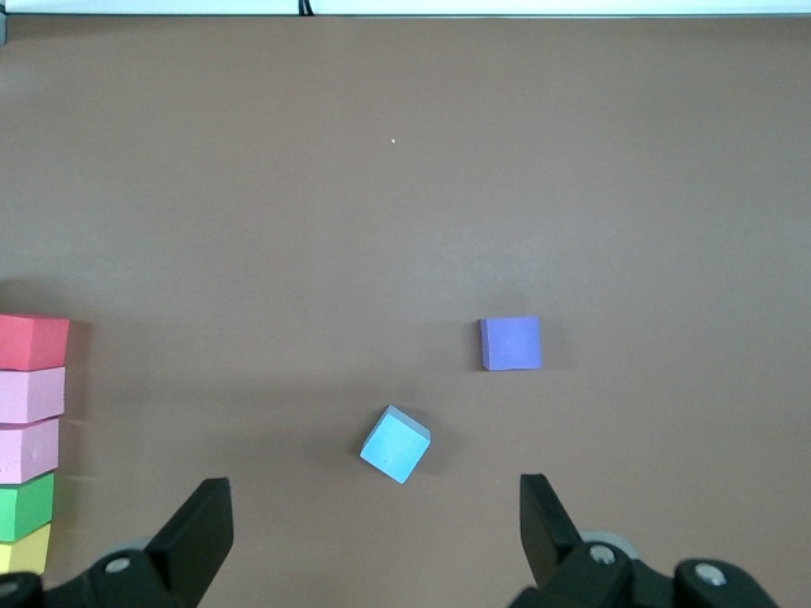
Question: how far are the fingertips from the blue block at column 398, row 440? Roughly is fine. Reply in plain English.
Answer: It measures 41 cm.

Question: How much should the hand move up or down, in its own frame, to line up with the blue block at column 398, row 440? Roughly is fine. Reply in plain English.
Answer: It's 14 cm down.

